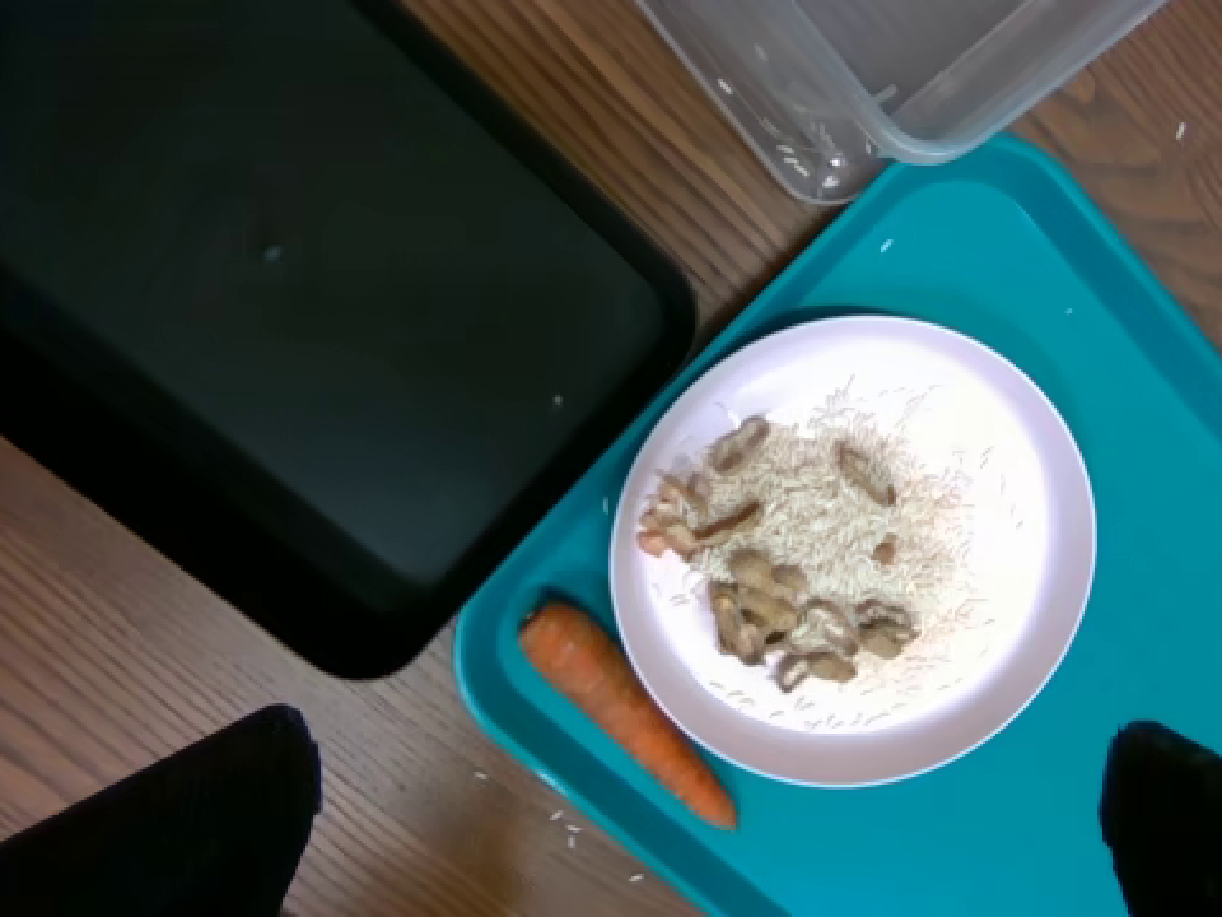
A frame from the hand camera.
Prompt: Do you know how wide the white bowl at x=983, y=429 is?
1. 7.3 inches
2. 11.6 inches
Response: 1

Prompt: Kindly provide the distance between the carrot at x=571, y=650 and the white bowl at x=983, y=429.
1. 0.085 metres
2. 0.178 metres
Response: 2

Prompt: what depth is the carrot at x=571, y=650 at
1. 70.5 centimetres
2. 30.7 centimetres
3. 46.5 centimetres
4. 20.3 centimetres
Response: 2

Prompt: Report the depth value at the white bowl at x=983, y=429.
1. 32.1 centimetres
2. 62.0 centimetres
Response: 1

